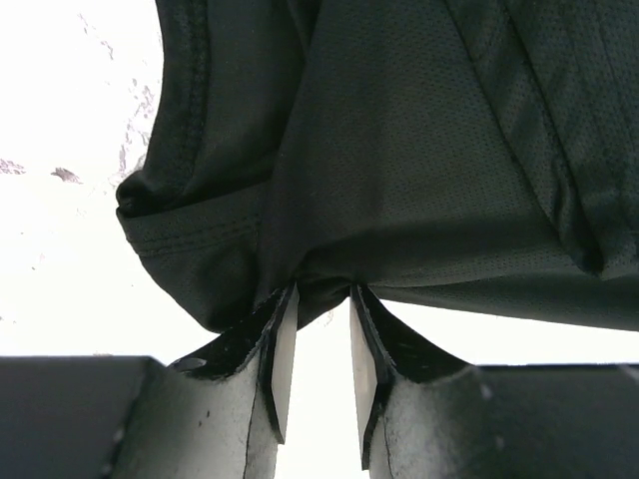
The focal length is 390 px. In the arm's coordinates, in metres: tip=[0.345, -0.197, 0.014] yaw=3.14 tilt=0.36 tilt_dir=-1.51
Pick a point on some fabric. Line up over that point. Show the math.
Fabric: pixel (431, 152)
Going straight down, the gripper lands at: (320, 290)
Offset right in the image ≈ 0.035 m
Offset up in the image ≈ 0.054 m
Image right, in the arm's axes = (cos(yaw), sin(yaw)) = (cos(3.14), sin(3.14)) = (-1.000, 0.002)
Image up, in the arm's axes = (-sin(yaw), cos(yaw)) = (-0.002, -1.000)
Move = offset right × image right + offset up × image up = 0.035 × (-1.000, 0.002) + 0.054 × (-0.002, -1.000) = (-0.035, -0.054) m
New position = tip + move = (0.345, -0.197) + (-0.035, -0.054) = (0.310, -0.251) m
Distance to move = √((-0.035)² + (-0.054)²) = 0.064 m
Lined up before moving (within 0.02 m)? 0.064 ≥ 0.02, so no
